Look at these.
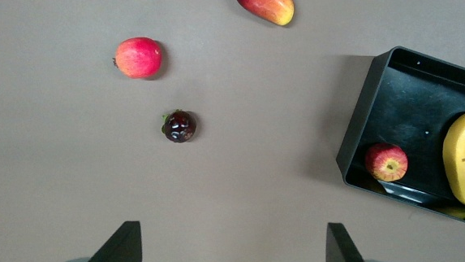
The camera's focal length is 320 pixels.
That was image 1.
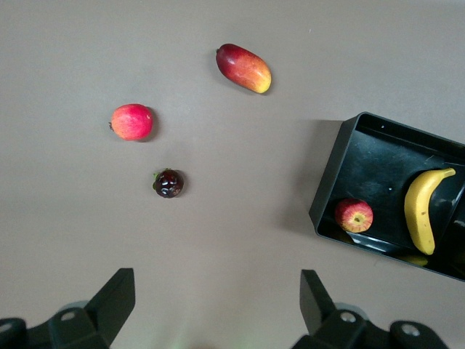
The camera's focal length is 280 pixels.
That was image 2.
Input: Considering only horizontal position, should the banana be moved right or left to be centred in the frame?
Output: Left
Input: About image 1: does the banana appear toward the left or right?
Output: Right
